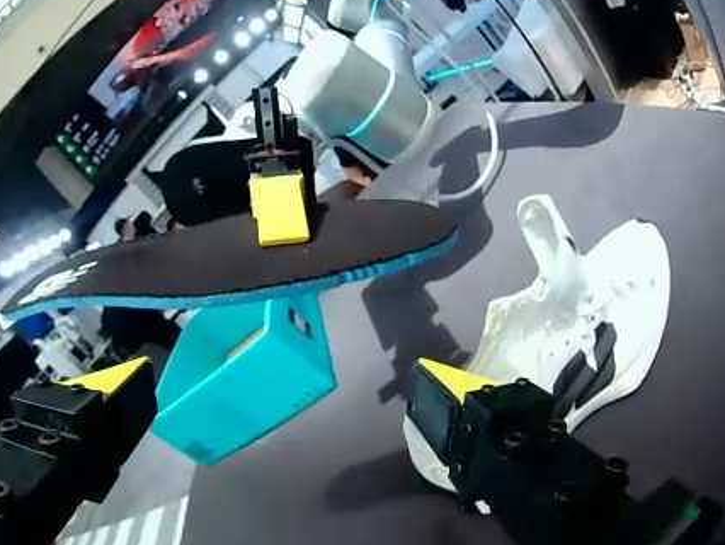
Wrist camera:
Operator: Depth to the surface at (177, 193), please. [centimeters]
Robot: 22.9 centimeters
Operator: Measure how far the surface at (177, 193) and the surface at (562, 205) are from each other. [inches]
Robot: 18.1 inches
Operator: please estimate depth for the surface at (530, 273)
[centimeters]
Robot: 40.8 centimeters
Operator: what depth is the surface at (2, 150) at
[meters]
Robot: 3.412 meters
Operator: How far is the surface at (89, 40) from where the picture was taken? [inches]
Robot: 140.5 inches
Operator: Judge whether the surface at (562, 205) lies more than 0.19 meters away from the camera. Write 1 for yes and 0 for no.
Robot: 1
